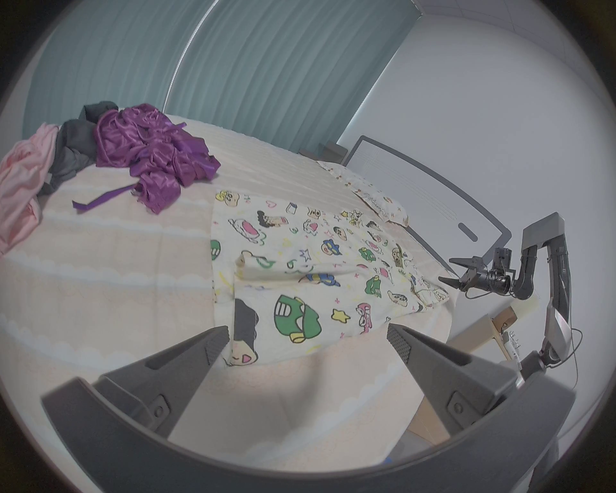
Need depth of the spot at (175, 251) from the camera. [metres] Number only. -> 0.157
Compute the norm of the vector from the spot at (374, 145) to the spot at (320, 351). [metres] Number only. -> 1.693
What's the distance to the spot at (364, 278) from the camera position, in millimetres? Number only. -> 266
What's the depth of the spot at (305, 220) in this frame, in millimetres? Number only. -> 349
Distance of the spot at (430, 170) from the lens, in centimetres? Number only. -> 95.6
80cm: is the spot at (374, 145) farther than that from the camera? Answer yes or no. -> Yes.
